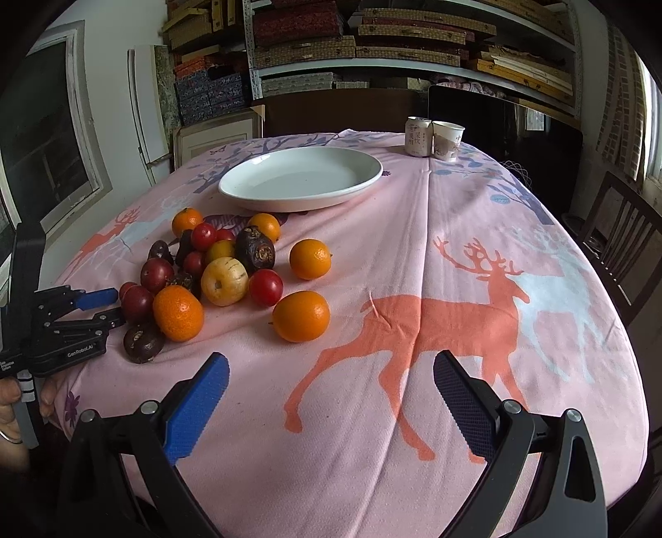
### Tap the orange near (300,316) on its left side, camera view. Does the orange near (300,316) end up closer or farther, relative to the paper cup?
closer

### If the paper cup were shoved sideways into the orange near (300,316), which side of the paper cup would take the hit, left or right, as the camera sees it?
left

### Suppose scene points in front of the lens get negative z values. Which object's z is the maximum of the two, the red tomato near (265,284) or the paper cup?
the red tomato

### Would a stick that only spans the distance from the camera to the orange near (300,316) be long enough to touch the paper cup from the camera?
no

